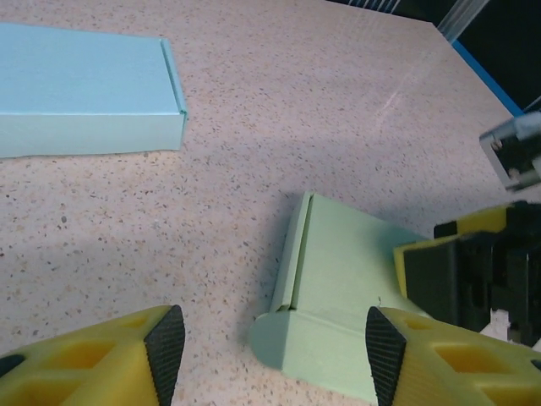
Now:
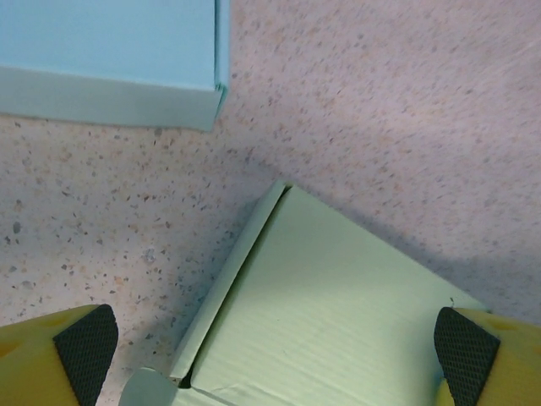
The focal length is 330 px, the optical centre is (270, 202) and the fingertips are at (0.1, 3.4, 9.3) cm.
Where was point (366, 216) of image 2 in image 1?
[296, 185]
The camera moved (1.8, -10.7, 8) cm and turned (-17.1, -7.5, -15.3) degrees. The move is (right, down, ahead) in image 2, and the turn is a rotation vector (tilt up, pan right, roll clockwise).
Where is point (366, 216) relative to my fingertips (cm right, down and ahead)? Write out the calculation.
Same point in image 1: (296, 185)
Lens distortion: small
With the camera's turn undone = (296, 185) rotated by (17.1, 7.5, 15.3) degrees = (361, 96)
Shift in y = 96 - 216 = -120 px
Pixels from centre = 96 - 202 = -106 px
Depth = (focal length * move down - pixels from centre * move ahead) / shift = (330 * (-10.7) - (-106) * 8) / (-120) = (-3531 - (-848)) / (-120) = -2683 / (-120) = 22.4 cm
Right of the camera = (x - centre x) * depth / focal length = (366 - 270) * 22.4 / 330 = 6.5 cm
Down from the camera = (y - centre y) * depth / focal length = (216 - 202) * 22.4 / 330 = 1.0 cm
From the fingertips = (right, down, depth) - fingertips = (6.5, 1.0, 22.4) - (0.1, 3.4, 9.3) = (6.4, -2.4, 13.1) cm
Is that point where the fingertips would close? no
